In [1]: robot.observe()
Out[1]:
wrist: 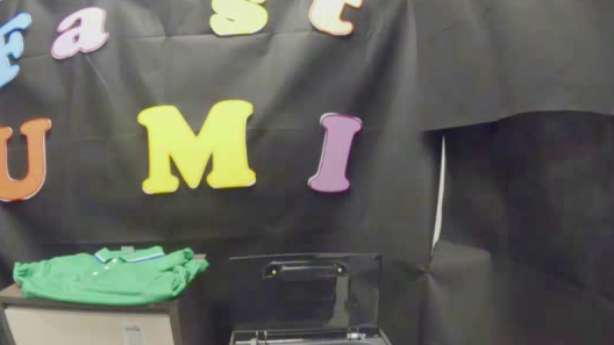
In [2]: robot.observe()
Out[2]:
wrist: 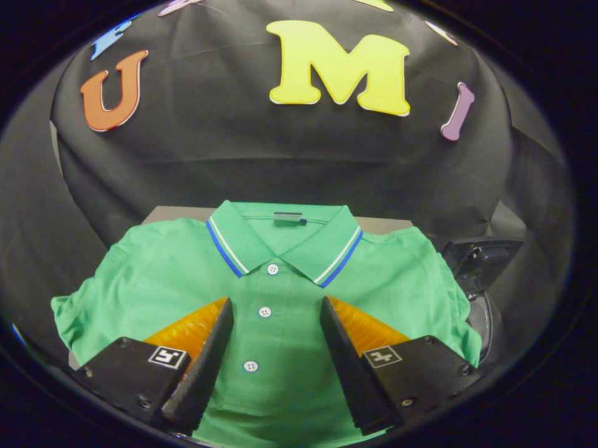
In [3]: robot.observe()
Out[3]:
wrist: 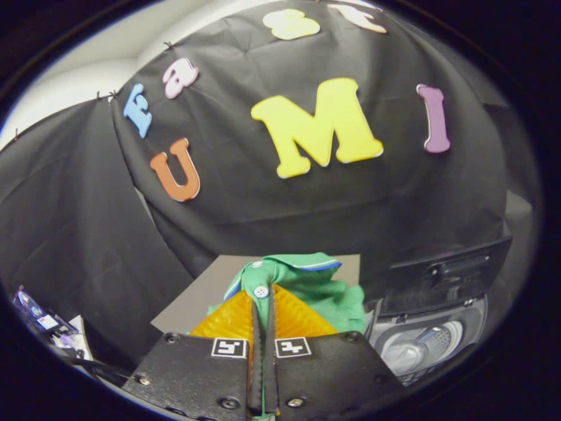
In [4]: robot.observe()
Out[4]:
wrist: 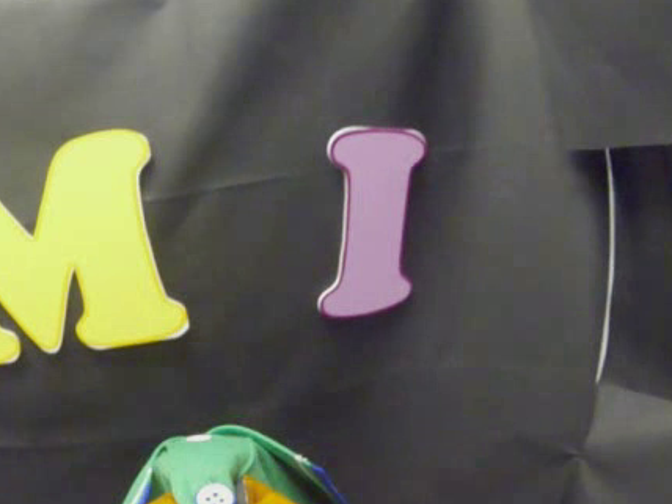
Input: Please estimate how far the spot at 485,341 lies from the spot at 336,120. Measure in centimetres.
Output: approx. 39 cm
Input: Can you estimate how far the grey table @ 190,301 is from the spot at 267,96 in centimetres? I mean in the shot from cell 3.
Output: approx. 68 cm
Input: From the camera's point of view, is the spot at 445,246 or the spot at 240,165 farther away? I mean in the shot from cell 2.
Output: the spot at 445,246
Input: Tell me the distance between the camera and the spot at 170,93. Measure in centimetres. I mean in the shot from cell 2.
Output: approx. 31 cm
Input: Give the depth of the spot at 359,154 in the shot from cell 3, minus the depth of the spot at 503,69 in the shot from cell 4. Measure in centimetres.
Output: -9 cm
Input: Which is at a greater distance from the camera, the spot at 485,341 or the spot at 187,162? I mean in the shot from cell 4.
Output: the spot at 485,341
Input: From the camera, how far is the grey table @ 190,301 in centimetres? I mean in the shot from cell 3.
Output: approx. 32 cm
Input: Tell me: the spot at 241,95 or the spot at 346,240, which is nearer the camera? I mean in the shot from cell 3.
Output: the spot at 241,95
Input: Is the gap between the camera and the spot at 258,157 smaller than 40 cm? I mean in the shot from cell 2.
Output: no
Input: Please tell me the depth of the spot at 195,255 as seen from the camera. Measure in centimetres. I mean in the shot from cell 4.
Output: approx. 61 cm
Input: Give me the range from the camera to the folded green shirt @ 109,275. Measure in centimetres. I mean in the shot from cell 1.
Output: approx. 61 cm
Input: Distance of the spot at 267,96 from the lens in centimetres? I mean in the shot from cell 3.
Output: approx. 50 cm
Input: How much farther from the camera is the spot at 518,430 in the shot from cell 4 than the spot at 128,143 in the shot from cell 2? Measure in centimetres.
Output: 31 cm
